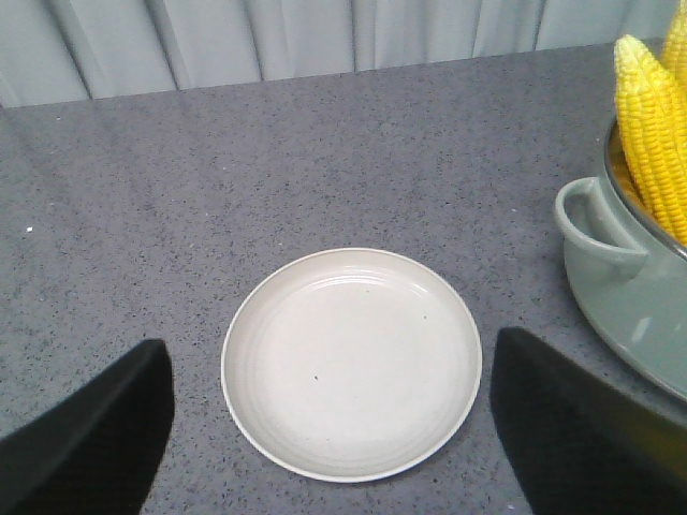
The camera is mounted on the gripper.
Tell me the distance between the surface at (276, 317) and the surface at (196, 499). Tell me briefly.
About 5.6 inches, straight-line.
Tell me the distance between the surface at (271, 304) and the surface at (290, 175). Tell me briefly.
About 7.4 inches, straight-line.
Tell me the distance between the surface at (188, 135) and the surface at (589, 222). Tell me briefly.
About 18.5 inches, straight-line.
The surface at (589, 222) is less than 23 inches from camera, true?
Yep
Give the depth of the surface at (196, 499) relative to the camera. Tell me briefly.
Around 14.3 inches.
